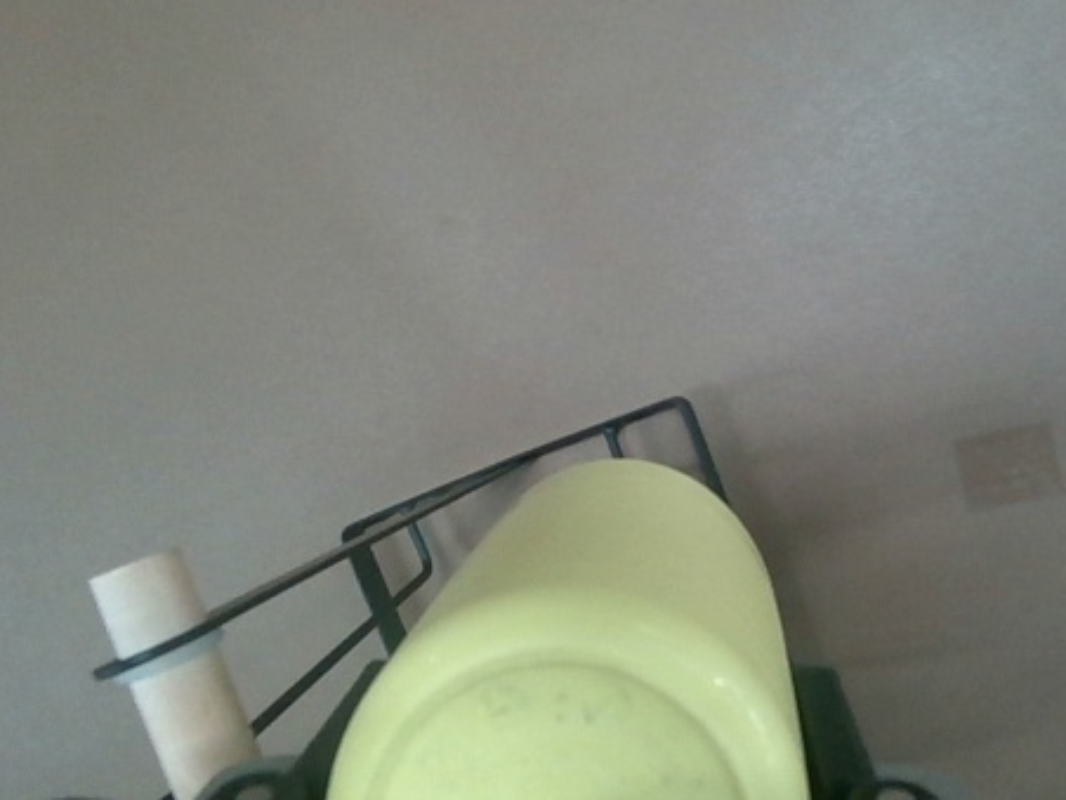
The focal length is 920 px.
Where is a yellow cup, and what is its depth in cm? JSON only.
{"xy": [571, 761], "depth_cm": 11.0}
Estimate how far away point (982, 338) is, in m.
0.28
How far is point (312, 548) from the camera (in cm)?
33.4
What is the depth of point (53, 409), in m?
0.35
